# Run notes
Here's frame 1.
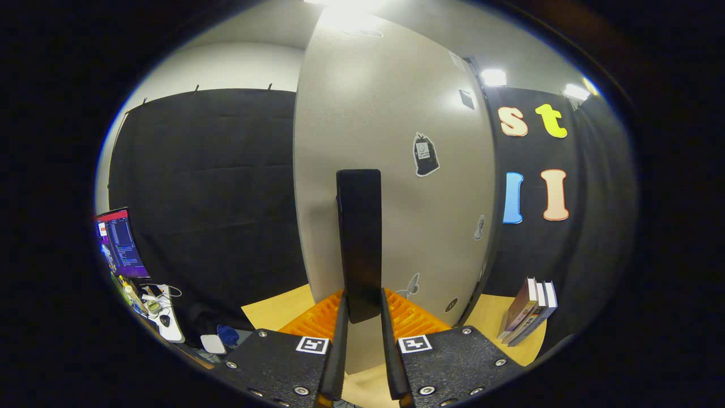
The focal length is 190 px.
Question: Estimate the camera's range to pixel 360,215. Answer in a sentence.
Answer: The depth of pixel 360,215 is 4.0 inches.

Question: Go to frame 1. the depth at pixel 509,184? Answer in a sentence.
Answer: From where the picture was taken, pixel 509,184 is about 29.3 inches away.

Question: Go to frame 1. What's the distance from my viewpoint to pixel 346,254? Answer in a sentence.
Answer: Seen from the camera, pixel 346,254 lies at a depth of 4.0 inches.

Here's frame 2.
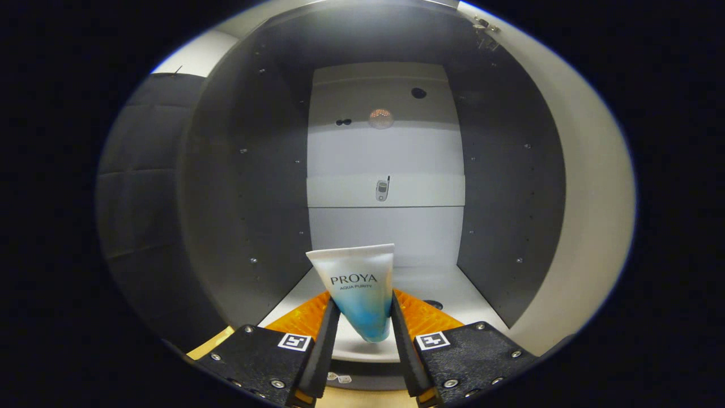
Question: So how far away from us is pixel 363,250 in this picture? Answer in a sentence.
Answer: From where the picture was taken, pixel 363,250 is about 4.1 inches away.

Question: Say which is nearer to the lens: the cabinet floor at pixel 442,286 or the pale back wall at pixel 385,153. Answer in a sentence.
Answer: Comparing the cabinet floor at pixel 442,286 with the pale back wall at pixel 385,153, the nearer to the camera is the cabinet floor.

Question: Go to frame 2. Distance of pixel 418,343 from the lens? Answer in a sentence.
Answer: The range from the camera to pixel 418,343 is 2.4 inches.

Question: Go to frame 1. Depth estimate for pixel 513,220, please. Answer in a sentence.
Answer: Judging by eye, pixel 513,220 is 29.1 inches from the camera.

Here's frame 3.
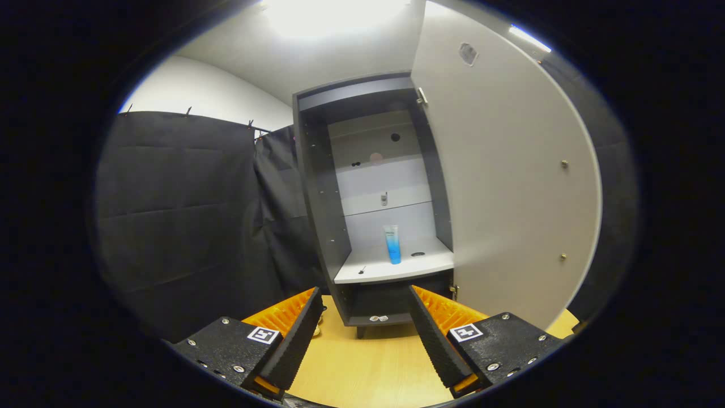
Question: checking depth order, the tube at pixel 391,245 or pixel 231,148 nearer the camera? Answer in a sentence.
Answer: Checking the tube at pixel 391,245 against pixel 231,148, the one with less depth is the tube at pixel 391,245.

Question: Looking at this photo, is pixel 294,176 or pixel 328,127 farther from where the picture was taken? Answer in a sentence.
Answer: Of pixel 294,176 and pixel 328,127, the more remote from the camera is pixel 294,176.

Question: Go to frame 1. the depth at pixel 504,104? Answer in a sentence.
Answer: The range from the camera to pixel 504,104 is 25.6 inches.

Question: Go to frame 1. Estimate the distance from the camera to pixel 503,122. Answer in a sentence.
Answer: From the lens, pixel 503,122 is about 27.2 inches away.

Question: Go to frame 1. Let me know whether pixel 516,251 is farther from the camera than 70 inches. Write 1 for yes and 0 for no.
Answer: 0

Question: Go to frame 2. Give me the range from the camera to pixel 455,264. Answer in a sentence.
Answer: The range from the camera to pixel 455,264 is 15.1 inches.

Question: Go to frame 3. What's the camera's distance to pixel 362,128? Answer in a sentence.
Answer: The distance between the lens and pixel 362,128 is 27.7 inches.

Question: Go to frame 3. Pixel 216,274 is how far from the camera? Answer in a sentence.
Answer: From the lens, pixel 216,274 is about 26.3 inches away.

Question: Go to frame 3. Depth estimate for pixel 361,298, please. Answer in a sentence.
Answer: From the lens, pixel 361,298 is about 24.6 inches away.

